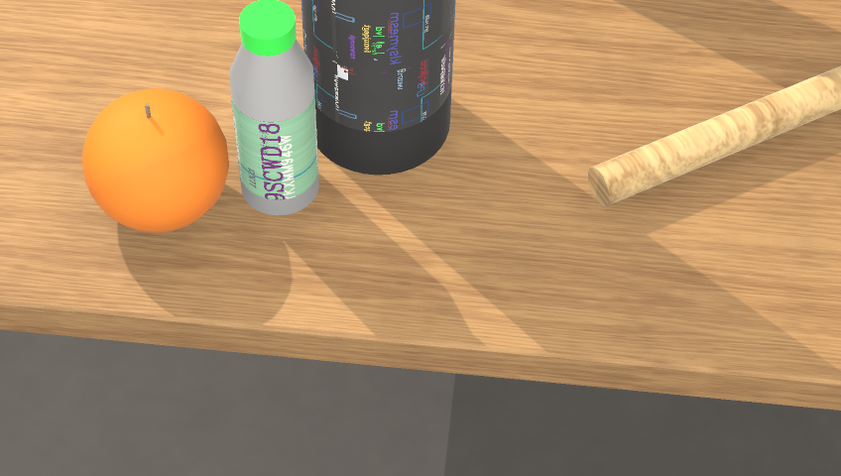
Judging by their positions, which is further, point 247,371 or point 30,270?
point 247,371

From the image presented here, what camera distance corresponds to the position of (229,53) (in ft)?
3.698

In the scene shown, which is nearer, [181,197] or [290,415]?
[181,197]

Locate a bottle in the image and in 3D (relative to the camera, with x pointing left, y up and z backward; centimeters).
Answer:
(274,111), at (8.0, 7.0, -97.5)

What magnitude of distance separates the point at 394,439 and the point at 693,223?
76.1cm

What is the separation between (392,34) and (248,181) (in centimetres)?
13.2

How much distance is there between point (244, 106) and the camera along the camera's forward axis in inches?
38.54

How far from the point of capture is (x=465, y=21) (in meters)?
1.147

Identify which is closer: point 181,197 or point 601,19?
point 181,197

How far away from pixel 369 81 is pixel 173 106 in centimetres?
11.2

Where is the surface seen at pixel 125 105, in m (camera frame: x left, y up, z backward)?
(0.167, 0.075, -1.000)

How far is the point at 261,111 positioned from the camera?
97.5 cm

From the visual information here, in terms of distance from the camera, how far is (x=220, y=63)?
3.679ft

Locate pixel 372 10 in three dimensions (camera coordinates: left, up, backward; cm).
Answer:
(2.6, 12.3, -95.6)

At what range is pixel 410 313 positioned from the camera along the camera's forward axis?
1008 mm

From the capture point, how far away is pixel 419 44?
987 mm

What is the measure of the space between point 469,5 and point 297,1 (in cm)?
11.3

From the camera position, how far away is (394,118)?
3.376 feet
